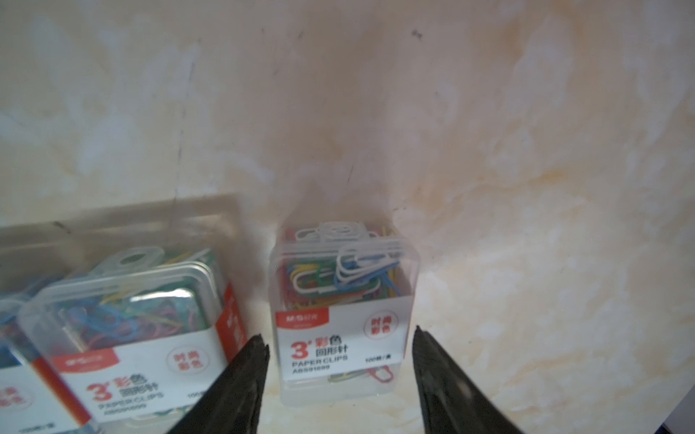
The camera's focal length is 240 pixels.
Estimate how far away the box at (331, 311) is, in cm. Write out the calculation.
Actual span ≈ 4.8 cm
Edge pixels: (273, 317), (412, 305)
Span in pixels = √((412 − 273)² + (317 − 305)²) = 140 px
Distance = focal length × actual span / span in pixels = 240 × 4.8 / 140 = 8.2 cm
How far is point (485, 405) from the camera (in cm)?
6.0
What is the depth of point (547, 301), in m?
0.14
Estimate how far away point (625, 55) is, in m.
0.09
